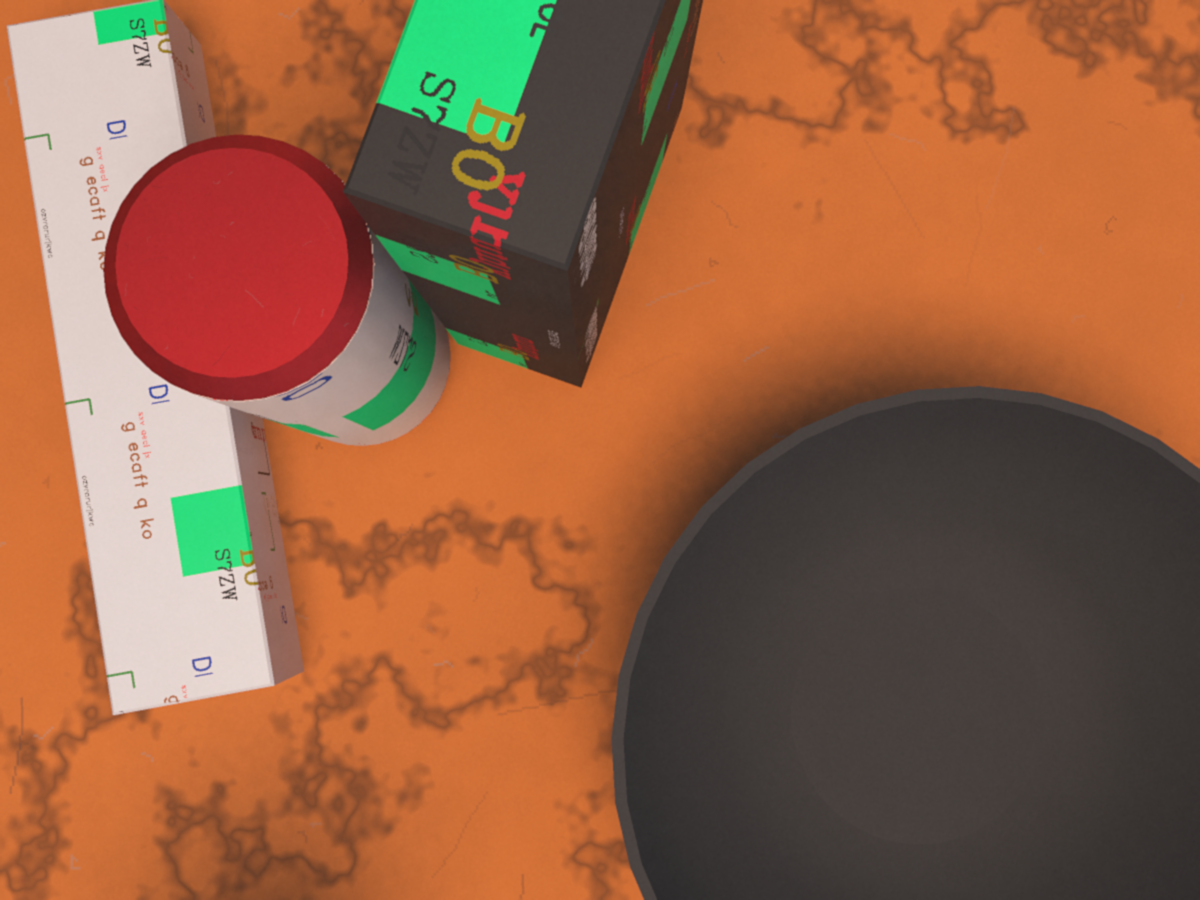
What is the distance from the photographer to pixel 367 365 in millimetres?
262

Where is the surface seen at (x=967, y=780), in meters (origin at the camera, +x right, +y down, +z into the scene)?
(0.108, 0.097, 0.356)

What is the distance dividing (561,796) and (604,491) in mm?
91

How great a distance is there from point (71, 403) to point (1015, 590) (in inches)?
10.79

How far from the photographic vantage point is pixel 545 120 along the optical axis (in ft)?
0.663

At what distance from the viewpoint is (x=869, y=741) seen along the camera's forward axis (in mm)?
357

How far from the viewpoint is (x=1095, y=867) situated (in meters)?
0.343

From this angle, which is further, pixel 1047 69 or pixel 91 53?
pixel 1047 69

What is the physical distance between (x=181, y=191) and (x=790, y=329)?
0.635ft

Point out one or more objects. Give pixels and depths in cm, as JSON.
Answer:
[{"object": "can", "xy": [271, 293], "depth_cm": 23.4}]

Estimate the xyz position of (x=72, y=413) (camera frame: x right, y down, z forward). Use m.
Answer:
(-0.144, -0.010, 0.332)

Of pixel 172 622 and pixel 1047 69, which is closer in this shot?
pixel 172 622

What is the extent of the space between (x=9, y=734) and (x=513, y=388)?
18.2 cm

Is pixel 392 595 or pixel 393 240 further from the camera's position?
pixel 392 595

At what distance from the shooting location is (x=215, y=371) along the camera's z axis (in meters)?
0.233

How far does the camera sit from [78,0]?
1.232ft

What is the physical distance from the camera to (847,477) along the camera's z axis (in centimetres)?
33.7

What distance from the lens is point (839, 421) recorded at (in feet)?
1.007
